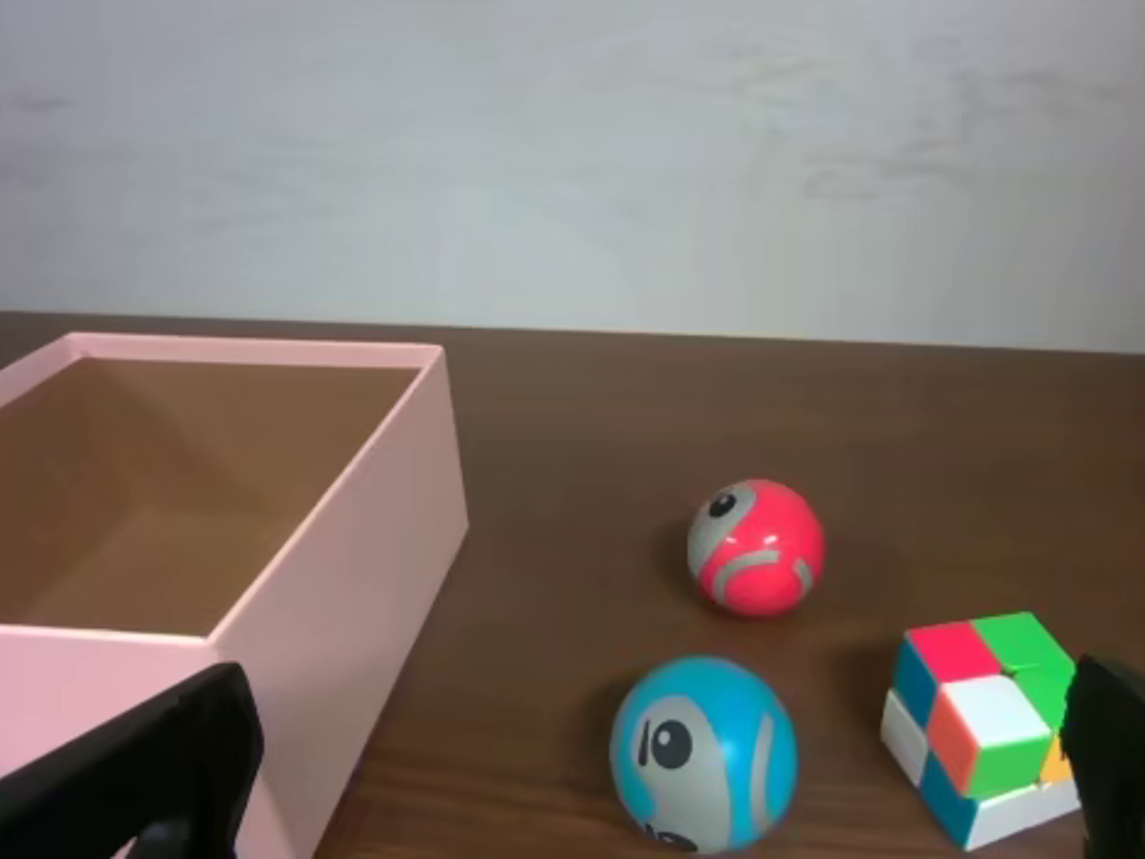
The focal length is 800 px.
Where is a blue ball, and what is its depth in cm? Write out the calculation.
Location: (703, 752)
Opposite edges: (613, 769), (794, 739)
Size in the image = √((794 − 613)² + (769 − 739)²) = 183 px
True size ≈ 5.6 cm
Distance from the camera = focal length × true size ÷ size in the image = 800 × 5.6 ÷ 183 = 24.5 cm
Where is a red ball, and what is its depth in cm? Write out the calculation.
Location: (757, 546)
Opposite edges: (688, 548), (825, 548)
Size in the image = 825 − 688 = 137 px
True size ≈ 5.8 cm
Distance from the camera = focal length × true size ÷ size in the image = 800 × 5.8 ÷ 137 = 33.9 cm
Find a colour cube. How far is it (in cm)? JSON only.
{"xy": [979, 720], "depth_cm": 24.3}
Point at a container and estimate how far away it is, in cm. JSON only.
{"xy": [370, 556], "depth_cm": 29.0}
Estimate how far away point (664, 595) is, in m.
0.368
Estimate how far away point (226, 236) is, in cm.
64.3
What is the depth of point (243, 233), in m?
0.641
